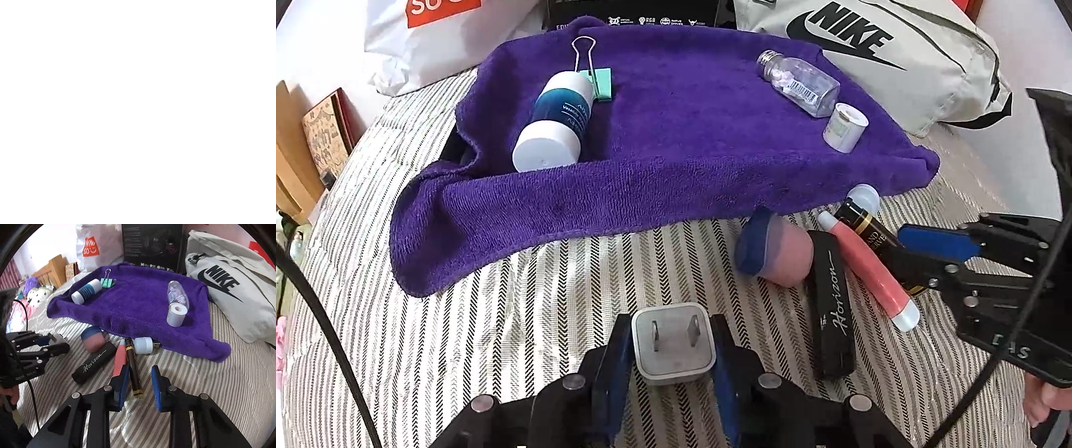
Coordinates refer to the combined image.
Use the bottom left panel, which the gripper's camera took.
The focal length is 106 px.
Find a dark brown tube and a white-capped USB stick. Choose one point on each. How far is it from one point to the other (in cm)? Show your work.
Dark brown tube: at (134, 369), depth ≈ 12.1 cm
White-capped USB stick: at (144, 345), depth ≈ 13.9 cm
Difference across the image ≈ 2.9 cm
Depth difference = 13.9 - 12.1 = 1.8 cm
Straight-line distance = √(difference across the image² + depth difference²) = √(2.9² + 1.8²) = 3.4 cm
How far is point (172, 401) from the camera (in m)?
0.066
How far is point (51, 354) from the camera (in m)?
0.117
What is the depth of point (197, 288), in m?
0.207
